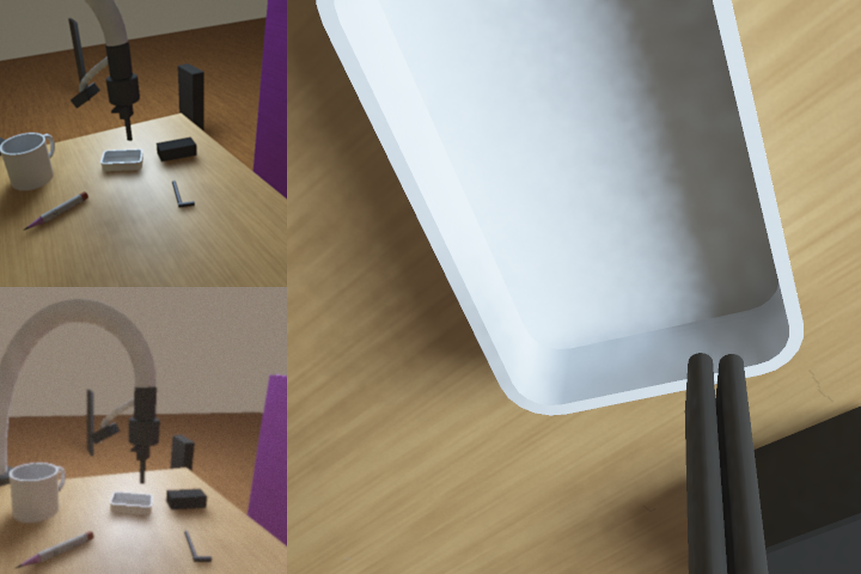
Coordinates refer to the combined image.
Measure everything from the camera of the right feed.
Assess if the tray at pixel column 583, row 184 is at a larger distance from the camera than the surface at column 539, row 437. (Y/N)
N
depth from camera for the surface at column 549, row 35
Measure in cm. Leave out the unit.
14.4
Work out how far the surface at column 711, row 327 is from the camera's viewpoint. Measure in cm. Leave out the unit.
17.1
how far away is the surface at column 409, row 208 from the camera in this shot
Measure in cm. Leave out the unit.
16.8
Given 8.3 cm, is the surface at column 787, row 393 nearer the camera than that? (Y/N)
N
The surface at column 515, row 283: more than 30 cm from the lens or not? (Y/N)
N
